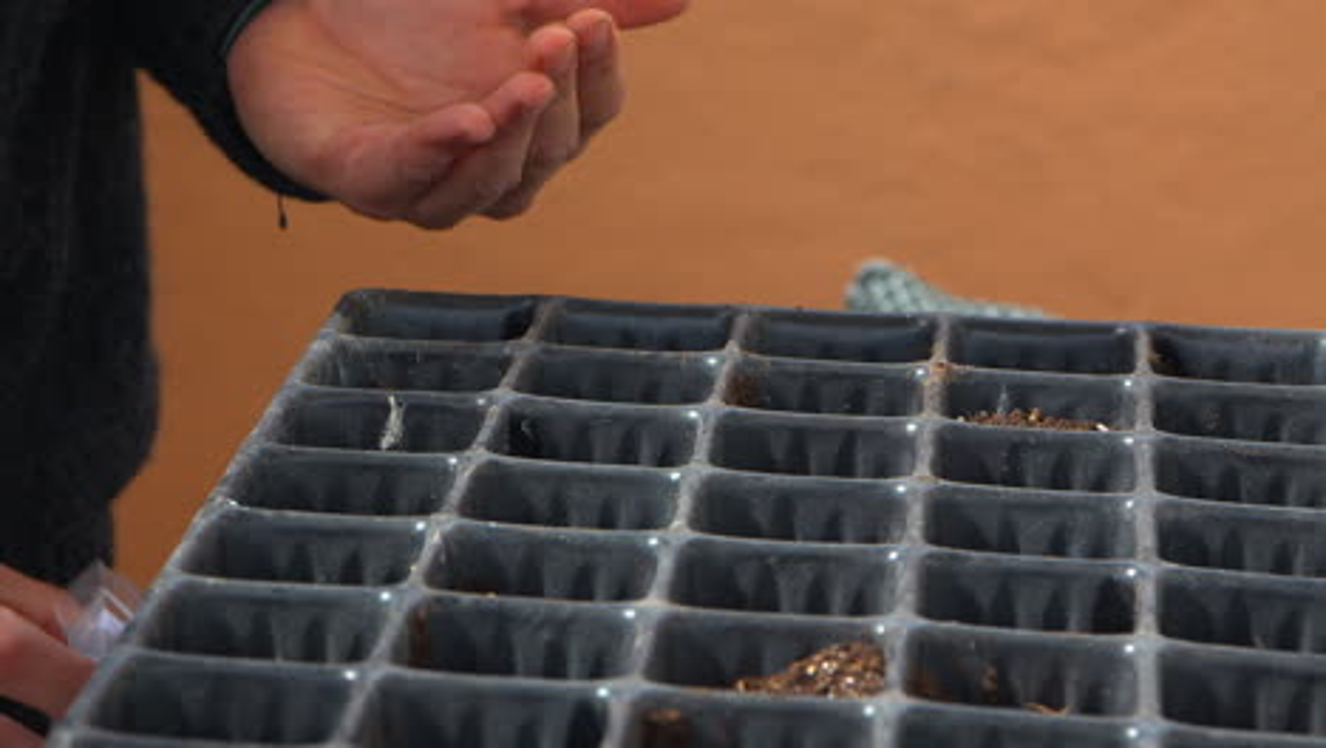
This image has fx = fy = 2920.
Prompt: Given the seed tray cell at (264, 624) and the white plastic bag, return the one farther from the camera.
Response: white plastic bag

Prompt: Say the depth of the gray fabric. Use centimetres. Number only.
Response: 81.6

